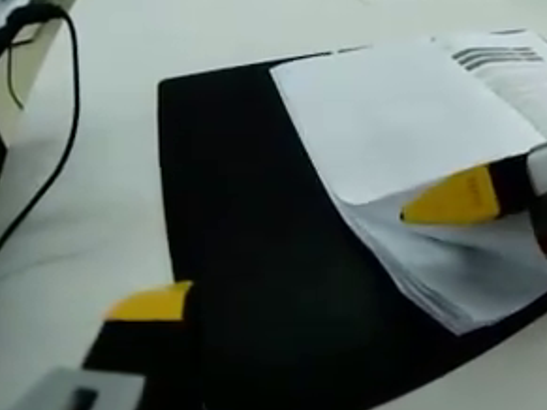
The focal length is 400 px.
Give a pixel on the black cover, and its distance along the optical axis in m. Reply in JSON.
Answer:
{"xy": [254, 222], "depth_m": 0.256}

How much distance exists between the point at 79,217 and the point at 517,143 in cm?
34.2

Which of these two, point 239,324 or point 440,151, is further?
point 440,151

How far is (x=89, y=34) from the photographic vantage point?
458mm

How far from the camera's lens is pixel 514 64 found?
0.352m

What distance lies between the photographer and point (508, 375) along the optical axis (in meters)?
0.172

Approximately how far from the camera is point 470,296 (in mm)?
202

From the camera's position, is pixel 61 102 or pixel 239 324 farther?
pixel 61 102

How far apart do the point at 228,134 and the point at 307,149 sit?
0.066 m

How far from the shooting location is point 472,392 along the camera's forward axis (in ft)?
0.561

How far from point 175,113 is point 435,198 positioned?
0.779 ft

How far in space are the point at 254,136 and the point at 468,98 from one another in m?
0.195

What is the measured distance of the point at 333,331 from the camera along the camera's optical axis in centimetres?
20.4

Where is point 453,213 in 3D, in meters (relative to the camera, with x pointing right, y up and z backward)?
(0.085, -0.006, -0.177)

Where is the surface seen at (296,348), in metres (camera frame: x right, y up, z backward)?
(0.008, -0.076, -0.200)

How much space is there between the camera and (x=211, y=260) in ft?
0.786

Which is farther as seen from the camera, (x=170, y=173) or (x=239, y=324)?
(x=170, y=173)

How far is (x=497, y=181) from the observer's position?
161mm
